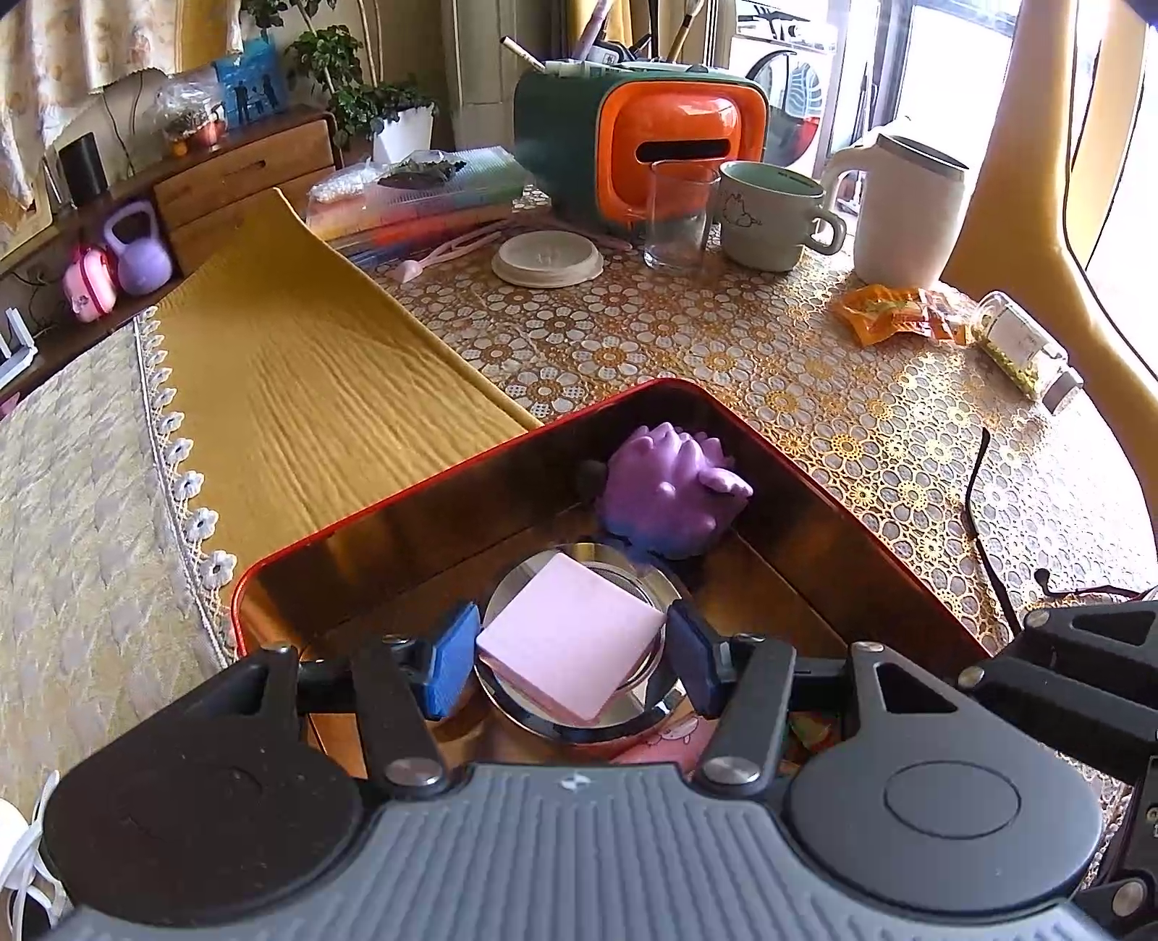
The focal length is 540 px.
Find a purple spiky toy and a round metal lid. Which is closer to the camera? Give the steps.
Purple spiky toy: pixel (670, 500), depth ≈ 17.5 cm
Round metal lid: pixel (645, 714), depth ≈ 15.0 cm
Comparison: 15.0 < 17.5
Answer: round metal lid
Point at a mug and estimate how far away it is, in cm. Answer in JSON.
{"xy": [771, 218], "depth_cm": 35.2}
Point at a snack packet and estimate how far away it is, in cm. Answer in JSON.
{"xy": [898, 315], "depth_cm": 33.1}
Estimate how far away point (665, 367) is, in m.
0.312
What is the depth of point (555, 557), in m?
0.171
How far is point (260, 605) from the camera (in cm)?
14.8
